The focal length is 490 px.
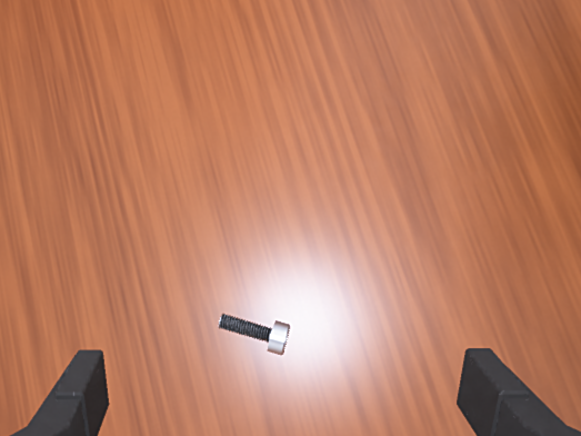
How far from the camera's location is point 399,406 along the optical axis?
6.82 inches

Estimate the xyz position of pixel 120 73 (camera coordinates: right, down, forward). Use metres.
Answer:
(-0.074, -0.062, 0.205)

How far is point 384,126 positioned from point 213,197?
0.235 feet

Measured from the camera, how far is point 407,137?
193 millimetres

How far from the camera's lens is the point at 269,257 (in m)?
0.19

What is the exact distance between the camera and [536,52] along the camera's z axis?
0.20 m

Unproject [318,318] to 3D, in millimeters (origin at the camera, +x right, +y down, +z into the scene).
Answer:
(10, 37, 180)

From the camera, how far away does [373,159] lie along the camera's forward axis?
0.19 m

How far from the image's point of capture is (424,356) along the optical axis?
0.578 feet

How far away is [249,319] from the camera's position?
0.18 m

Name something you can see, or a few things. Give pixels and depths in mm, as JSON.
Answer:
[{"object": "bolt", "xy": [259, 332], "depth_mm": 173}]

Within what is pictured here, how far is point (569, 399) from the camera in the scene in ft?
0.56

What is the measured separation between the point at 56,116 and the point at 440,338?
0.18m
